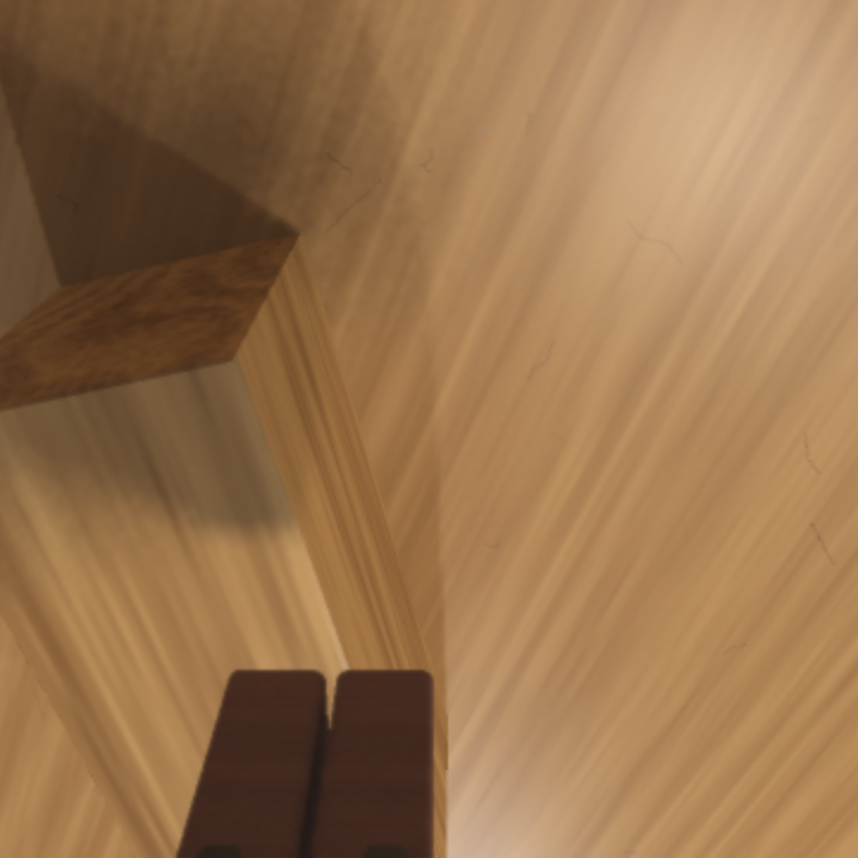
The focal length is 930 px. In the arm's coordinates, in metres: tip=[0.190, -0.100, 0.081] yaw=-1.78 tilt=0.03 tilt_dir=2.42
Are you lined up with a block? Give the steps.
Block: at (172, 513)
Spot straight below the gripper: (386, 365)
Error right in the picture ≈ -0.024 m
Error up in the picture ≈ 0.003 m
Picture right, in the arm's axes = (cos(yaw), sin(yaw)) = (cos(-1.78), sin(-1.78)) = (-0.208, -0.978)
Picture up, in the arm's axes = (-sin(yaw), cos(yaw)) = (0.978, -0.208)
Move = error right · picture right + error up · picture up = -0.024 · (-0.208, -0.978) + 0.003 · (0.978, -0.208) = (0.008, 0.023) m
Goal = tip + move = (0.190, -0.100) + (0.008, 0.023) = (0.198, -0.077) m
Distance to move = √(0.008² + 0.023²) = 0.024 m
Lined up (within 0.02 m)? 0.024 ≥ 0.02, so no
